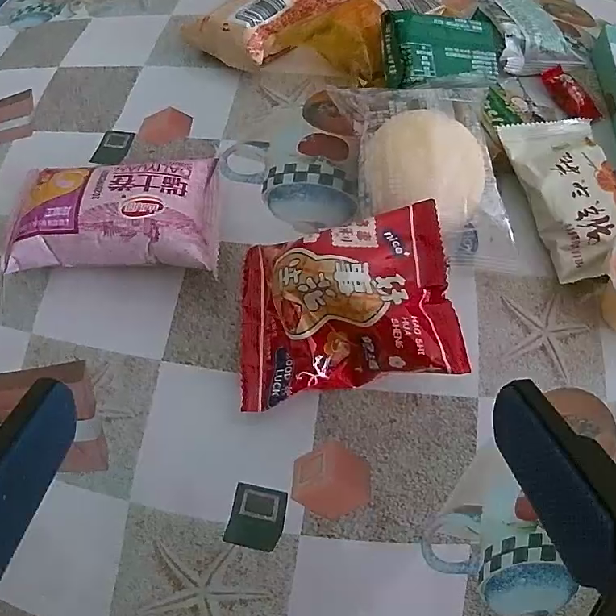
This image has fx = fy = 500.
Calling sorted(objects, key=lambda o: o.y) on pixel coordinates with y pointing down, which is last, the red peanut packet near 344,304 or the round bun near 420,155?
The red peanut packet
Suppose the pink sachet near 151,213 and the red peanut packet near 344,304 swapped positions. From the camera's view, which side of the red peanut packet near 344,304 would the pink sachet near 151,213 sit on, left or right?
Right
For a person standing opposite the camera and facing it, which side of the red peanut packet near 344,304 is the pink sachet near 151,213 on from their point of view, right or left?
Right
